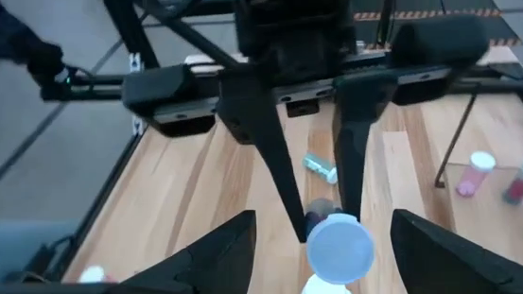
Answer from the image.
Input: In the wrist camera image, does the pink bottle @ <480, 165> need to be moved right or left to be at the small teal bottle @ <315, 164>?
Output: left
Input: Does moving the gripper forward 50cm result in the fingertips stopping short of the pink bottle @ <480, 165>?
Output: no
